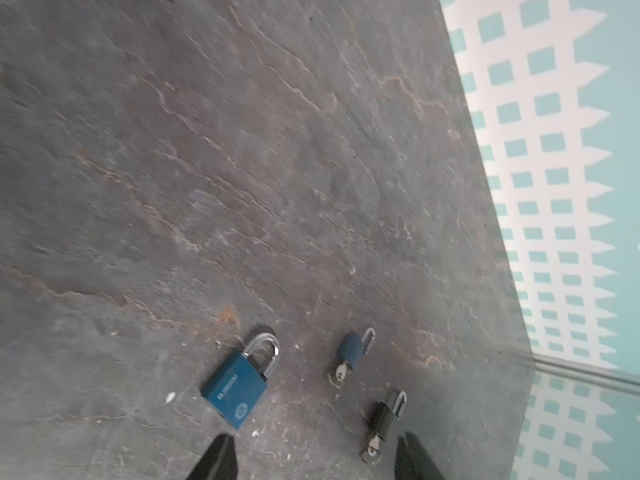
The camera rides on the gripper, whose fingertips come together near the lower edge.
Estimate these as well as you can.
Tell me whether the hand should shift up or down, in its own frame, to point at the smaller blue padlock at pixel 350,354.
down
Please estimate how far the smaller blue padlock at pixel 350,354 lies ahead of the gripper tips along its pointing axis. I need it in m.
0.197m
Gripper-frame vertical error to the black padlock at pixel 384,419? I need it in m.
0.233m down
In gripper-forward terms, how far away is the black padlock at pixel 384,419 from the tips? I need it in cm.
20.5cm
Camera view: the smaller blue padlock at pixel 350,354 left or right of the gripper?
right
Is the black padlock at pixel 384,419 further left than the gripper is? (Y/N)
N
